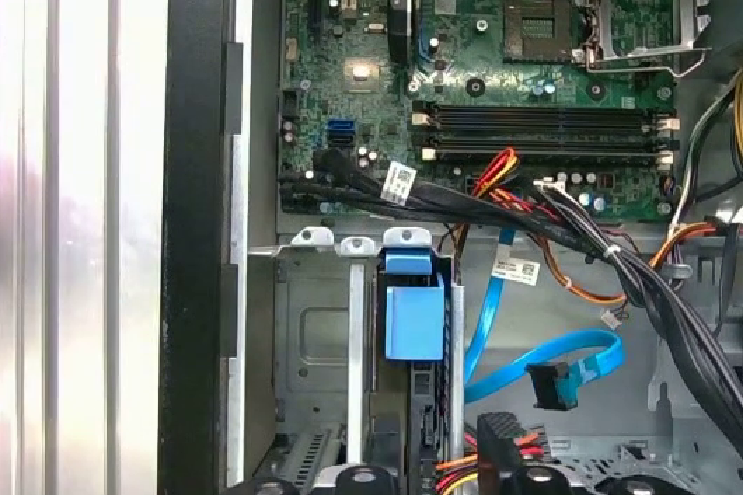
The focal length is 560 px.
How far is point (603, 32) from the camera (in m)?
0.338
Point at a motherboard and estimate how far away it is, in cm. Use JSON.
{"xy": [442, 46], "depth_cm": 34.5}
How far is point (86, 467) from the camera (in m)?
0.356
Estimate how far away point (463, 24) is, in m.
0.346
